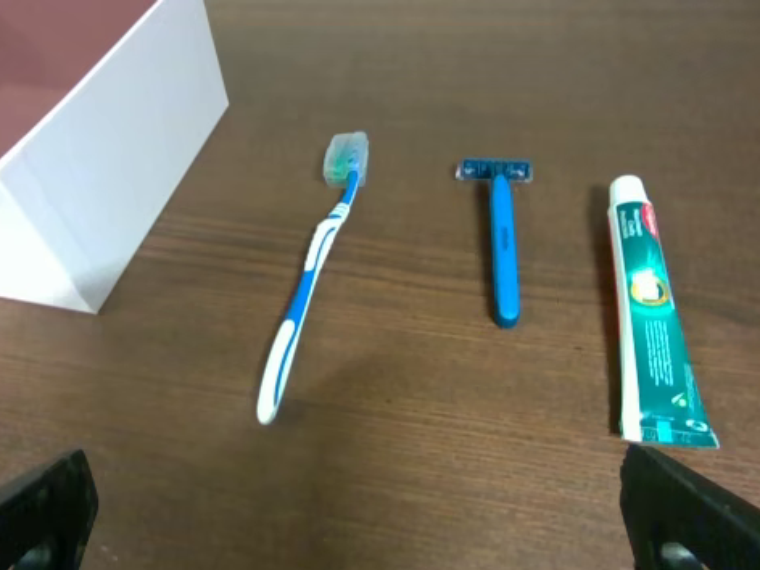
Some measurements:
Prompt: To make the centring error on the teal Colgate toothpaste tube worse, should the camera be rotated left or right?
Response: Left

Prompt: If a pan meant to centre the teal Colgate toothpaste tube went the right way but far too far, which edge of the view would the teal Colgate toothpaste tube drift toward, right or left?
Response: Left

